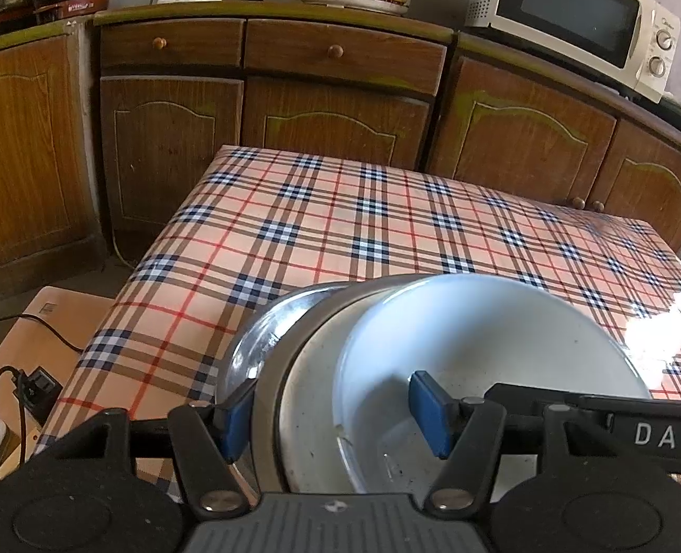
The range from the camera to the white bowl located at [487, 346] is 16 centimeters.
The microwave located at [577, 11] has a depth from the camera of 57 centimeters.
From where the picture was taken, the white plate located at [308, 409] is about 11 centimeters away.
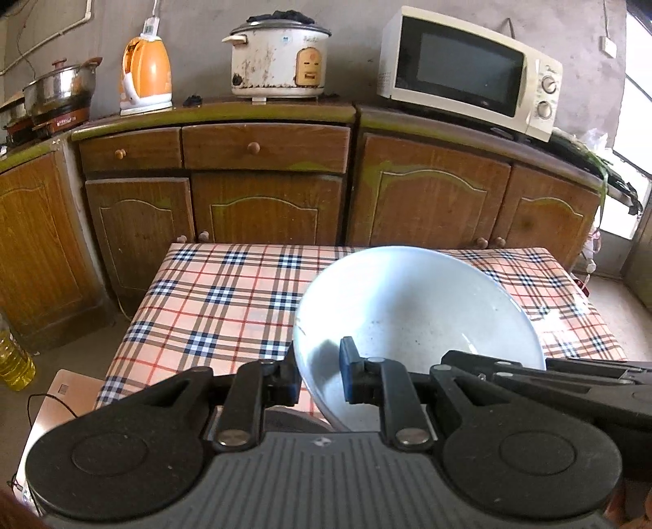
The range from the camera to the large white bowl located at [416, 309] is 18 centimeters.
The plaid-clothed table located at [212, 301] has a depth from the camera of 44 centimeters.
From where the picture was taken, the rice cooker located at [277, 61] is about 60 centimeters away.
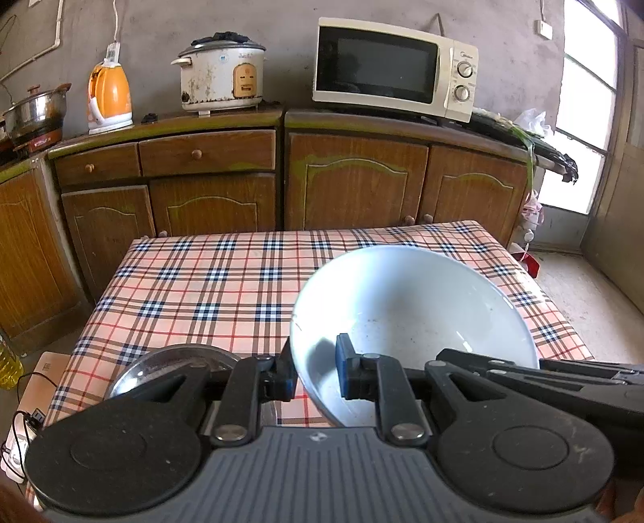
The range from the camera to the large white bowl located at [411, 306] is 19 centimeters.
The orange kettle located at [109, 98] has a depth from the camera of 63 centimeters.
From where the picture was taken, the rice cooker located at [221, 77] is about 69 centimeters away.
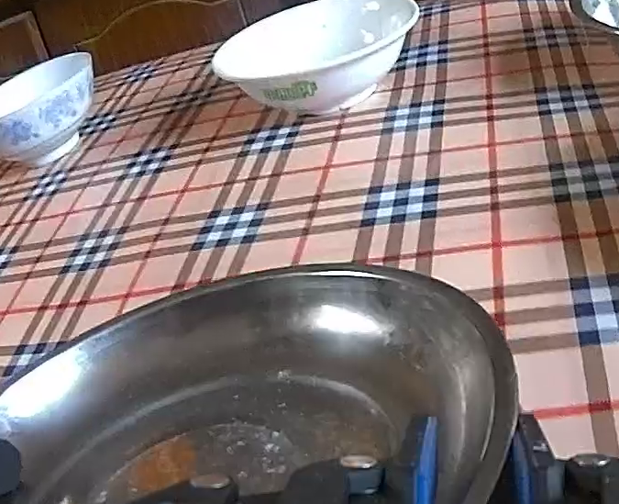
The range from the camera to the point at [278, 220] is 39 centimeters.
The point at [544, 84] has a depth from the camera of 43 centimeters.
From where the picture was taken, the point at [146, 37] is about 89 centimeters away.
